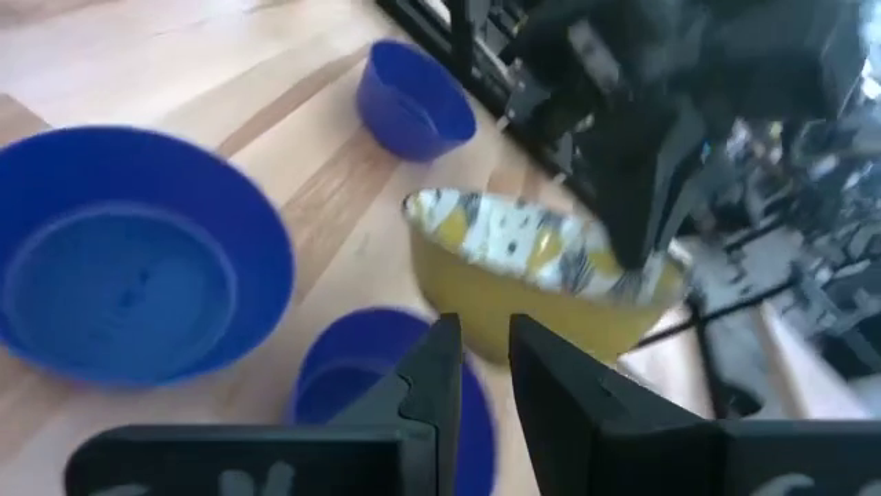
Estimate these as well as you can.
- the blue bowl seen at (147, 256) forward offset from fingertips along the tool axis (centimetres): 10.5
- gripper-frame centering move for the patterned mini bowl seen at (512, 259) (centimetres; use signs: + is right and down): 2.7, 3.4
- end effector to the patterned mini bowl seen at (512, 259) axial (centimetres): 12.8
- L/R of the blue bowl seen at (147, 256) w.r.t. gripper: left
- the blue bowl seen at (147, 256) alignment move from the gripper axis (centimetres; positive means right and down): -15.4, 2.3
